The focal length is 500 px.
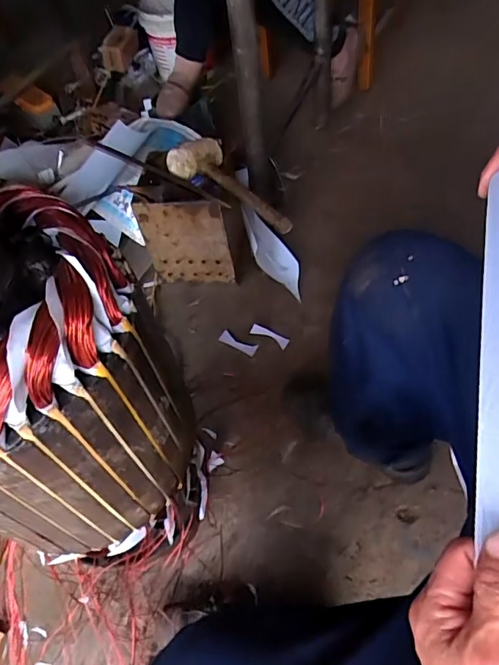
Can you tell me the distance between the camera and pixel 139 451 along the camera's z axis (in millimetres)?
426

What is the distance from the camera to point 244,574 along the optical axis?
0.805 meters

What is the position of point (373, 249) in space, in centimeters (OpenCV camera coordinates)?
(12.0, -8.0, 48.5)

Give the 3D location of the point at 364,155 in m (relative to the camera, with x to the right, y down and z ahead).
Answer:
(0.299, -0.462, 1.306)

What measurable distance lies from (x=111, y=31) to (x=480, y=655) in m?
2.121

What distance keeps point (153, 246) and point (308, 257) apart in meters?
0.347

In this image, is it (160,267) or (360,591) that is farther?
(160,267)

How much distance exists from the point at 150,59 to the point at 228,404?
143.5 centimetres

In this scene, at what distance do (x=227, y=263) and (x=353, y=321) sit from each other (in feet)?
2.048

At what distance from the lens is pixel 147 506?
48.2cm

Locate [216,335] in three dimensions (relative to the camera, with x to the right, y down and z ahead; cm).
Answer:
(-7.2, 0.6, 107.5)

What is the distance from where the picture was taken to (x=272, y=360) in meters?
1.016

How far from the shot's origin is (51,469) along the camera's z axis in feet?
1.179

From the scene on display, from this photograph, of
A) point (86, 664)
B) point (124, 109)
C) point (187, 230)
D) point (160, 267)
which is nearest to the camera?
point (86, 664)

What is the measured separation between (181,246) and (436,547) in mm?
743

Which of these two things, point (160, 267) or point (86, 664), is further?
point (160, 267)

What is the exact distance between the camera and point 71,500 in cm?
39.9

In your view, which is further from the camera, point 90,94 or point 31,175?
point 90,94

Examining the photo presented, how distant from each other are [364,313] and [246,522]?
509 millimetres

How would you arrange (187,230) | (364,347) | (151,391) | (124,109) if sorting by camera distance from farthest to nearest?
1. (124,109)
2. (187,230)
3. (364,347)
4. (151,391)

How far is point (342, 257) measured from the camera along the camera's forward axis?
116.4 centimetres

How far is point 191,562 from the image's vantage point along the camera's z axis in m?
0.804

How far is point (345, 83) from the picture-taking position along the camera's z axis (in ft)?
4.370
